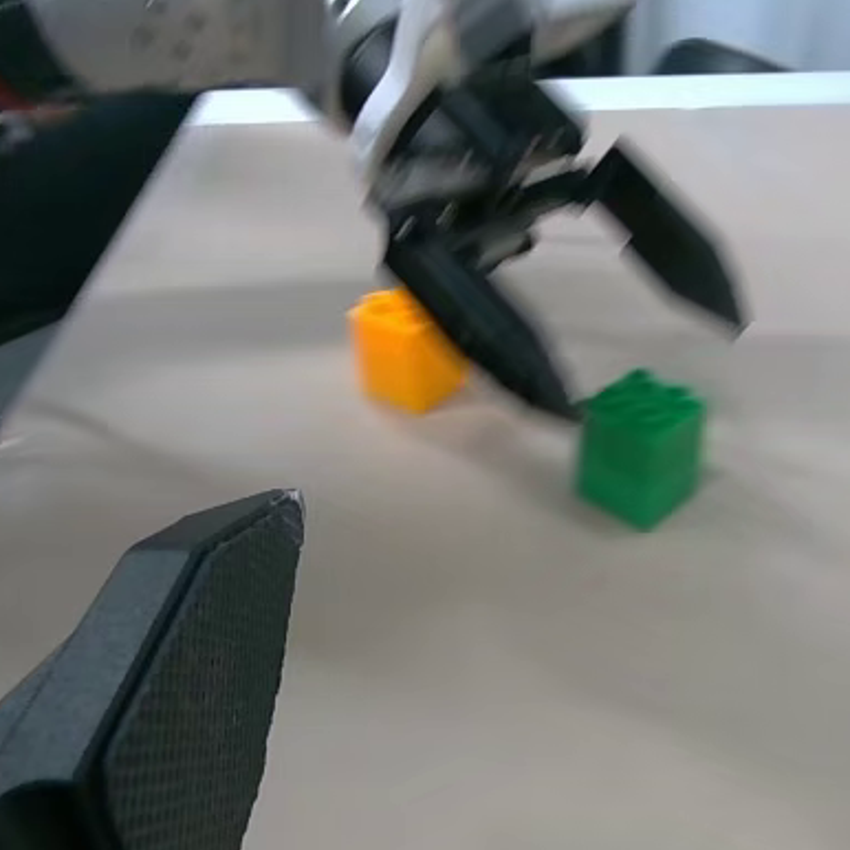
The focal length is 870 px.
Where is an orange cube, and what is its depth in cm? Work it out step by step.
Pixel: (410, 366)
Edges: (357, 306), (438, 402)
Size in pixels = sqrt((438 - 357)**2 + (402 - 306)**2) = 126 px
Actual size ~ 4.5 cm
Distance = focal length * actual size / size in pixels = 870 * 4.5 / 126 = 31.1 cm
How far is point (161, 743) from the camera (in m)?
0.065
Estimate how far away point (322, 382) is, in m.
0.339
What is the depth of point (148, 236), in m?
0.462
